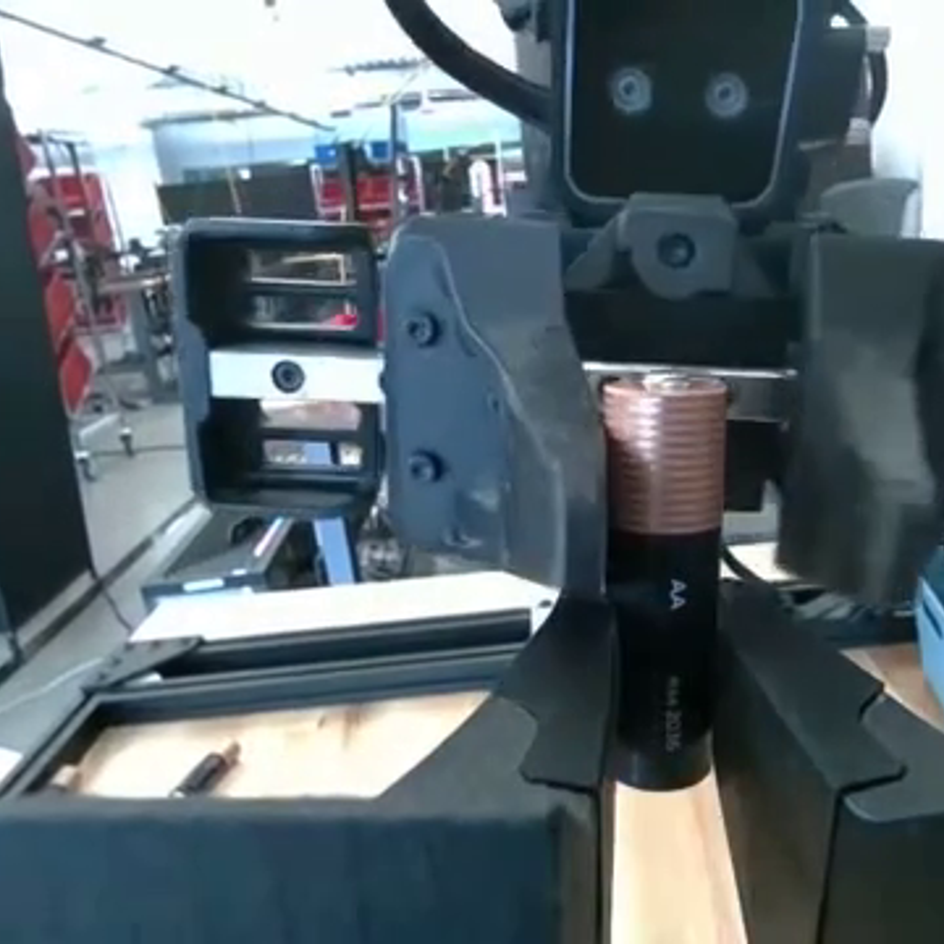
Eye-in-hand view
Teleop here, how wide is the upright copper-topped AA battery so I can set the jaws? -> ~12 millimetres
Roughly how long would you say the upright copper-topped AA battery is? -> ~46 millimetres
